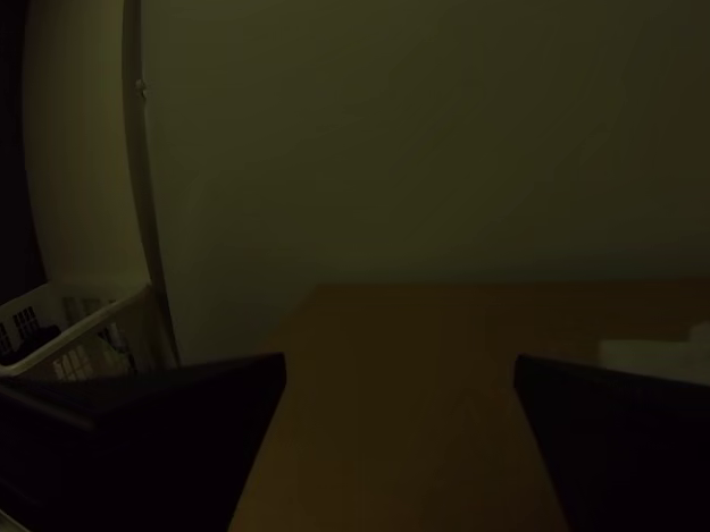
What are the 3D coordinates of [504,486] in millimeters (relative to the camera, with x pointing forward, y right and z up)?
(206, 91, -141)

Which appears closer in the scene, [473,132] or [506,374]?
[506,374]

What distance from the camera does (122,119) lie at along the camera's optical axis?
2.216 feet

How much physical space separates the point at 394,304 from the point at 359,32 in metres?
0.407

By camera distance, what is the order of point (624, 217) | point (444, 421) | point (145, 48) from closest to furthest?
point (444, 421)
point (624, 217)
point (145, 48)

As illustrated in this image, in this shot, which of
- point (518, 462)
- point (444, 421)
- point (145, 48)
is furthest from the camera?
point (145, 48)

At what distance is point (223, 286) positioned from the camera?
716 millimetres

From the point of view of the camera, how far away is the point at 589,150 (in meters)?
0.476

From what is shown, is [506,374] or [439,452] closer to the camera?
[439,452]

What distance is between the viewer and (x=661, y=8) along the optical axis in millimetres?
362

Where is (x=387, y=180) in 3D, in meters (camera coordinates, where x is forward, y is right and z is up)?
(0.574, 0.048, 0.127)

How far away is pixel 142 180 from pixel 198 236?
0.192m

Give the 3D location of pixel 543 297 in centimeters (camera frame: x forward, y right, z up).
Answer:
(46.8, 24.3, -4.2)

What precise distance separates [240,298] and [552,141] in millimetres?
592

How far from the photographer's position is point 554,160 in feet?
1.629

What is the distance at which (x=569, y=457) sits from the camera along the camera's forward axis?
6.6 cm

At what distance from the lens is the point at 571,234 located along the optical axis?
51.9cm

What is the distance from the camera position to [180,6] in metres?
0.581

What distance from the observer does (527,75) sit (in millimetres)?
471

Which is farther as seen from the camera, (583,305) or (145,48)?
(145,48)

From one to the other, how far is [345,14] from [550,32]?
30.7 centimetres

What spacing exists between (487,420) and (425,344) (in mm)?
136

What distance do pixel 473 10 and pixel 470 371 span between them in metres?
0.489
